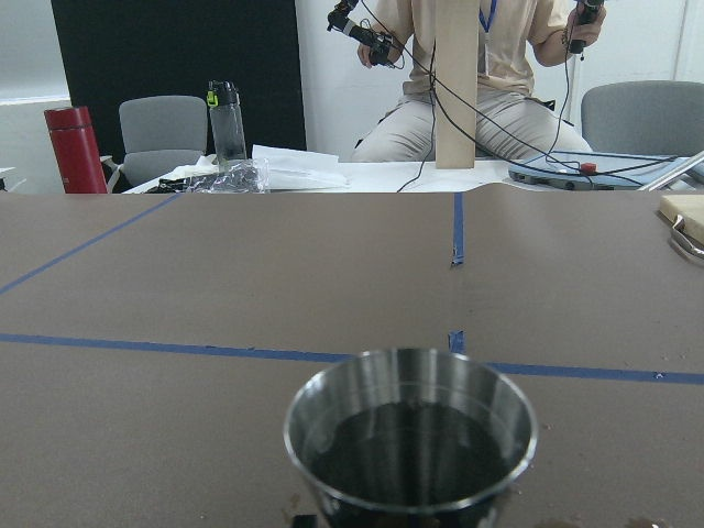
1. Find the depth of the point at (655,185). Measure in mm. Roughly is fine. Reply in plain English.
891 mm.
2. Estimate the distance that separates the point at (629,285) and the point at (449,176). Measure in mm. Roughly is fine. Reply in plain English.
Approximately 823 mm.
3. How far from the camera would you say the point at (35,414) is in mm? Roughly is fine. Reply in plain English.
Estimated at 293 mm.
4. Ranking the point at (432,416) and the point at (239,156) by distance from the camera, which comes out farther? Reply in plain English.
I think the point at (239,156).
